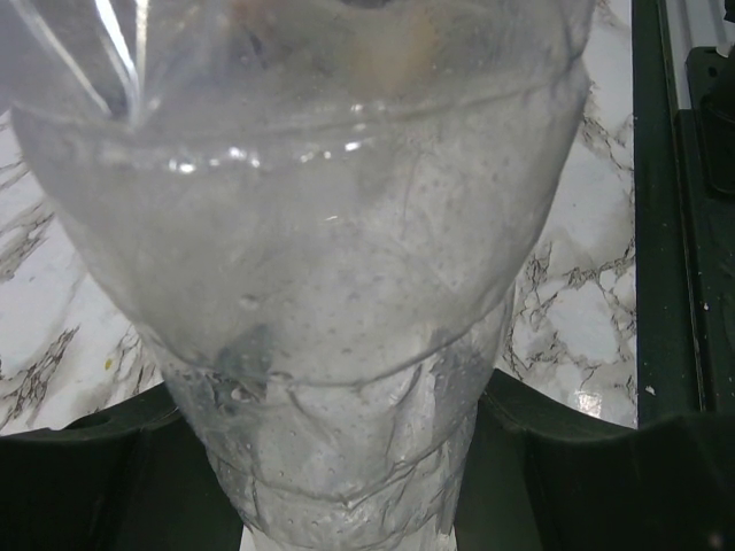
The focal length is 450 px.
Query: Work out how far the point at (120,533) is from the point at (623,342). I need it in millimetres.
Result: approx 277 mm
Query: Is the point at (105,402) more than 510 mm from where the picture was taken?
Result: no
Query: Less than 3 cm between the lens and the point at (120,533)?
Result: no
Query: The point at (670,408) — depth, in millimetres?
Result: Roughly 246 mm from the viewpoint.
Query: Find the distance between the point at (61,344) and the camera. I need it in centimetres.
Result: Its depth is about 32.5 cm.
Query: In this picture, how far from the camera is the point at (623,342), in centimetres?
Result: Approximately 26.8 cm.
